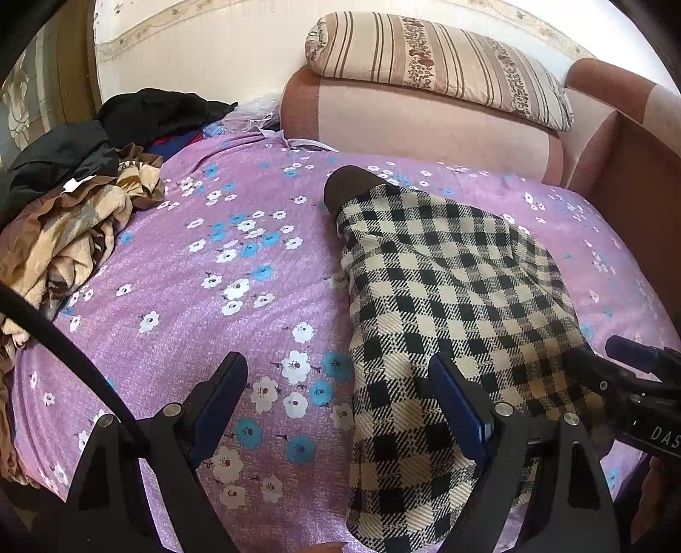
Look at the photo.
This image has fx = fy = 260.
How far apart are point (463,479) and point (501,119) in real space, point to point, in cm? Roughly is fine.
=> Close to 73 centimeters.
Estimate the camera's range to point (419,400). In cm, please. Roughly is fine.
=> 12 centimeters, roughly.
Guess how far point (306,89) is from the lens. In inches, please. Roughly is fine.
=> I'd say 20 inches.
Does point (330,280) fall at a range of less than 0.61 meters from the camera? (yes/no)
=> yes
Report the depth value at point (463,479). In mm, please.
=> Maybe 90 millimeters.
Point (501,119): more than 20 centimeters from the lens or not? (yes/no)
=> yes
